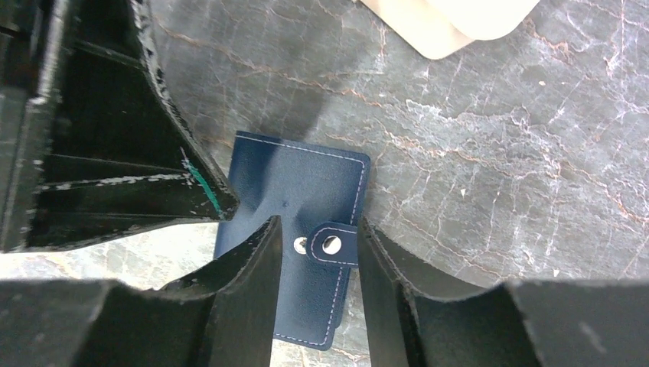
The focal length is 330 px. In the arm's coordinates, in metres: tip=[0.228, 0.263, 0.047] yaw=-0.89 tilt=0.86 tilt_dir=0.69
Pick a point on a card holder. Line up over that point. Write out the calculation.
Card holder: pixel (295, 187)
Spot straight below the gripper: (320, 214)
Offset right in the picture ~ -0.013 m
Offset up in the picture ~ 0.014 m
Picture right, in the arm's axes = (cos(yaw), sin(yaw)) = (cos(-0.89), sin(-0.89)) = (0.629, -0.777)
Picture up, in the arm's axes = (-sin(yaw), cos(yaw)) = (0.777, 0.629)
Move = offset right * picture right + offset up * picture up = -0.013 * (0.629, -0.777) + 0.014 * (0.777, 0.629) = (0.003, 0.019) m
Target = tip + move = (0.228, 0.263) + (0.003, 0.019) = (0.231, 0.282) m
Length of the move = sqrt(0.003**2 + 0.019**2) = 0.019 m
Lined up to begin with (within 0.02 m)? 0.019 < 0.02, so yes
